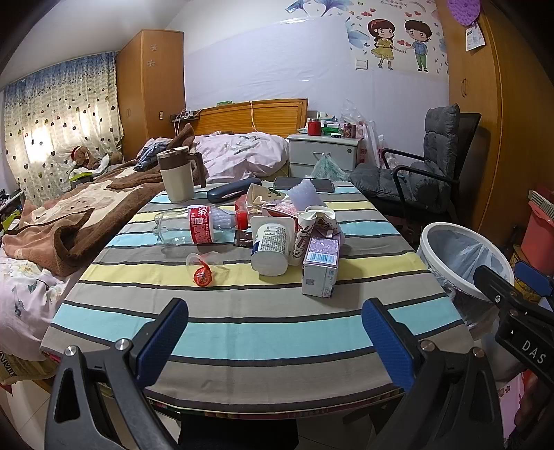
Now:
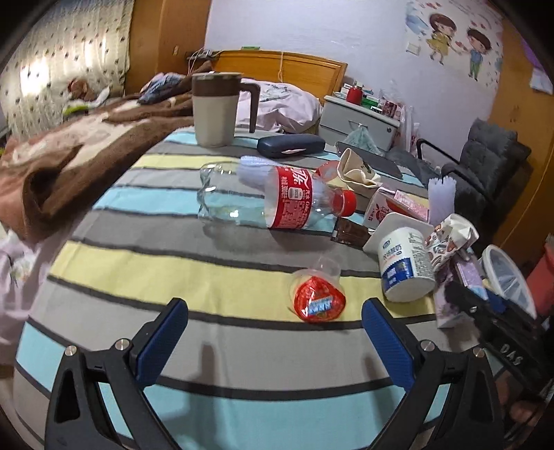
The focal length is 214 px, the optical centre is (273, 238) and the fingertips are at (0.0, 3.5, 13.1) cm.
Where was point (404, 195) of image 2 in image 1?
[286, 203]
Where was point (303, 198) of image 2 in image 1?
[203, 222]
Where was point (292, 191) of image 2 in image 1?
[197, 219]
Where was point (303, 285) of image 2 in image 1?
[198, 269]
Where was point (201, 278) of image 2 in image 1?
[155, 271]
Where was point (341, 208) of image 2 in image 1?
[236, 224]
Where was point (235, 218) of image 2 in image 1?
[177, 242]
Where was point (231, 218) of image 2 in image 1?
[175, 242]
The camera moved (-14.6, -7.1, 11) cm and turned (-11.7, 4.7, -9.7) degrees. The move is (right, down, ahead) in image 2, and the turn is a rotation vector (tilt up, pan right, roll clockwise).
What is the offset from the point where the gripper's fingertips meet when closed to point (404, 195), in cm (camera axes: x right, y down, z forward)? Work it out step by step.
Match in image 1: (286, 203)
Lens distortion: too large to triangulate
Estimated depth ≈ 21.2 cm
Right of the camera ≈ 15.2 cm
Down from the camera ≈ -5.0 cm
From the fingertips = (right, down, depth) - fingertips = (15.2, -5.0, 21.2) - (0.0, 3.5, 13.1) = (15.2, -8.5, 8.1) cm
Would the fingertips close on that exact spot? no
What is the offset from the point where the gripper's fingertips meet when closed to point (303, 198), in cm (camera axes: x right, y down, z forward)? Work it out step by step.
Match in image 1: (203, 222)
Lens distortion: small
With the camera's turn undone = (203, 222) rotated by (11.7, -4.7, 9.7) degrees = (187, 161)
Shift in x = 187 - 303 = -116 px
Pixels from centre = 187 - 273 = -86 px
Depth = (focal length · move right - pixels from centre · move ahead) / shift = (214 · (-14.6) - (-86) · 11) / (-116) = (-3124.4 - (-946)) / (-116) = -2178.4 / (-116) = 18.8 cm
Right of the camera = (x - centre x) · depth / focal length = (303 - 273) · 18.8 / 214 = 2.6 cm
Down from the camera = (y - centre y) · depth / focal length = (198 - 238) · 18.8 / 214 = -3.5 cm
From the fingertips = (right, down, depth) - fingertips = (2.6, -3.5, 18.8) - (0.0, 3.5, 13.1) = (2.6, -7.0, 5.7) cm
Would the fingertips close on that exact spot? no
